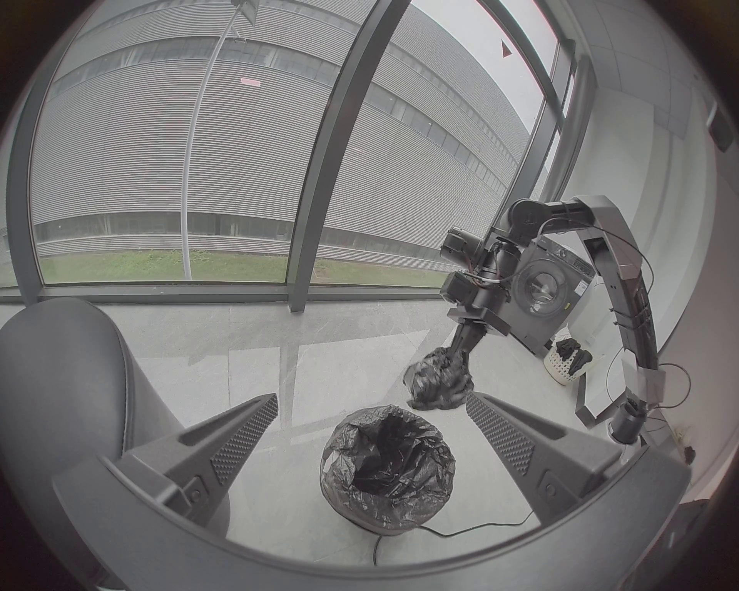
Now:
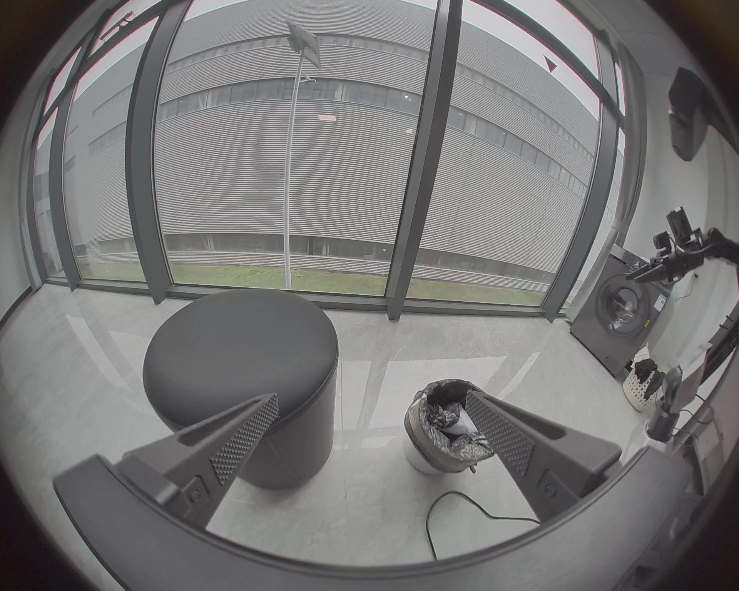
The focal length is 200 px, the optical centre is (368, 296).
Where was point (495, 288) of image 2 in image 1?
[412, 271]
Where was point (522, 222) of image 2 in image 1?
[444, 202]
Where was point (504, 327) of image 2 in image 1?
[422, 312]
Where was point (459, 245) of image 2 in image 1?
[374, 222]
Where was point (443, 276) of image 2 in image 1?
[355, 257]
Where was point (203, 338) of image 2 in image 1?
out of view
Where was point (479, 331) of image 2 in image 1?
[397, 317]
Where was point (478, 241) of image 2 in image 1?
[396, 218]
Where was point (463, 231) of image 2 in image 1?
[380, 206]
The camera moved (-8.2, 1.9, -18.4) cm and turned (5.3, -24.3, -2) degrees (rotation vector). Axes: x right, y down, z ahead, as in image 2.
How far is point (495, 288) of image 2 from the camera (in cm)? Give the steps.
Match in image 1: (412, 271)
Lens distortion: too large to triangulate
Estimated depth: about 126.8 cm
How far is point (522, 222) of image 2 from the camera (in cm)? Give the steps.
Match in image 1: (444, 202)
Lens distortion: too large to triangulate
Estimated depth: about 101.8 cm
